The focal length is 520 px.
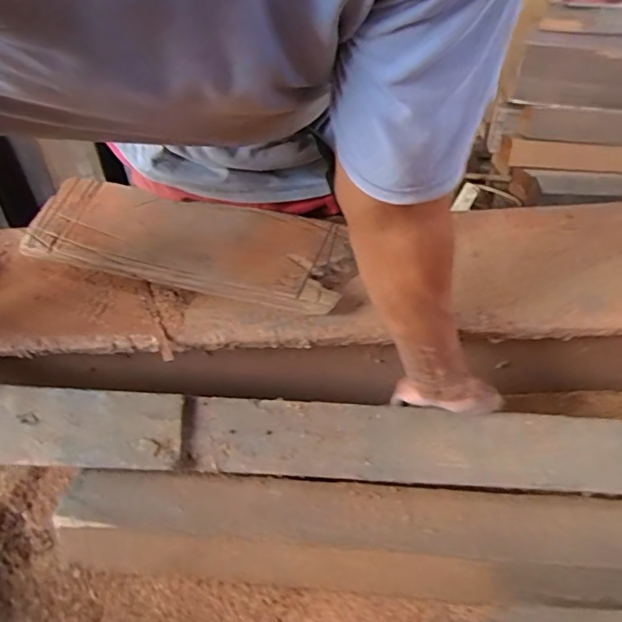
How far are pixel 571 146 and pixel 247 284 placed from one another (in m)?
1.061

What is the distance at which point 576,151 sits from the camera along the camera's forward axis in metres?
1.271

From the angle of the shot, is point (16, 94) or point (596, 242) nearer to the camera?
point (16, 94)

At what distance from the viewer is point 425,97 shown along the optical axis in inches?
10.66

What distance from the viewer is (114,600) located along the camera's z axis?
69.7cm

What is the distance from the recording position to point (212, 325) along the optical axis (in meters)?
0.581

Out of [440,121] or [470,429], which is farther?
[470,429]

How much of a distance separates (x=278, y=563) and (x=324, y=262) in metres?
0.332

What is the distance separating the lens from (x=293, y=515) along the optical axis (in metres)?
0.590

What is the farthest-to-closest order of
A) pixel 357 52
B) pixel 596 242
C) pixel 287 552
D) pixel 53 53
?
pixel 596 242, pixel 287 552, pixel 357 52, pixel 53 53

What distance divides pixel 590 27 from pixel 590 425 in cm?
101.2

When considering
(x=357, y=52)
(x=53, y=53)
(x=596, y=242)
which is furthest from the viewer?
(x=596, y=242)

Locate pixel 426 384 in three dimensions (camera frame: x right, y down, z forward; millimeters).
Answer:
(126, 81, 568)

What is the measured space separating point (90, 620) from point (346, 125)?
0.705 meters

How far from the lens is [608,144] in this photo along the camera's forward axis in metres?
1.256

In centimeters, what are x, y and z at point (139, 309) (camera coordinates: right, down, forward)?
(-19.8, -0.1, 60.1)

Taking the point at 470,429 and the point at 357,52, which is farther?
the point at 470,429

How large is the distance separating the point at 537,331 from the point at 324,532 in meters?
0.320

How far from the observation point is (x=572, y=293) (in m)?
0.576

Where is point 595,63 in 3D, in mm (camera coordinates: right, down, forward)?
(661, -576, 1213)

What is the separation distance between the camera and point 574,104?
4.086 ft

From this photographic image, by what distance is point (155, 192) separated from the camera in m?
0.658

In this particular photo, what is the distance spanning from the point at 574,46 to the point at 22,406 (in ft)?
4.348
